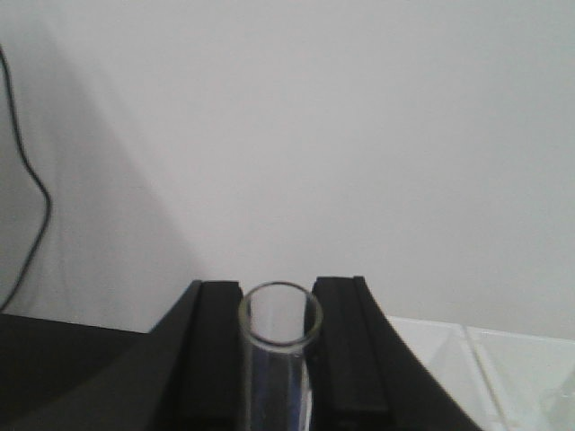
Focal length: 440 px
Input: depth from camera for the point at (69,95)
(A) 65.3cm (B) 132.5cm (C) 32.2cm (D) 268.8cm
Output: A
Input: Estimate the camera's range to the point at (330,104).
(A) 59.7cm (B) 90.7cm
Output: A
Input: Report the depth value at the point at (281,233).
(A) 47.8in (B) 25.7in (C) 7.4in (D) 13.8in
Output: B
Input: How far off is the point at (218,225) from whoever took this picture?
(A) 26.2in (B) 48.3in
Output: A
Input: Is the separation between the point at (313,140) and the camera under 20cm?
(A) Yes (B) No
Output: B
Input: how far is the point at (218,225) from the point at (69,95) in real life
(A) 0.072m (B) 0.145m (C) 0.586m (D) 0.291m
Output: D
